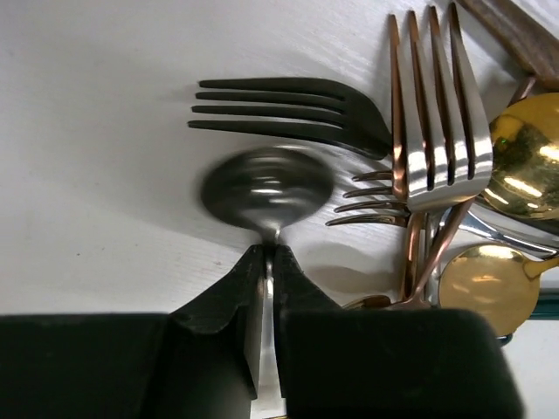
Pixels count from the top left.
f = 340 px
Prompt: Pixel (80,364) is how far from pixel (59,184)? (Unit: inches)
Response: roughly 4.5 in

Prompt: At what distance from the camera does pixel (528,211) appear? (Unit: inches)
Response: roughly 4.8 in

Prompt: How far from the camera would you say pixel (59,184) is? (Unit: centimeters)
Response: roughly 12.3 cm

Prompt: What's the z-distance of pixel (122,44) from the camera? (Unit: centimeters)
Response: roughly 9.7 cm

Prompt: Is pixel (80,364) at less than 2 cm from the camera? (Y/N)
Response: N

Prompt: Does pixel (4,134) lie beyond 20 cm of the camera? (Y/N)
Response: N

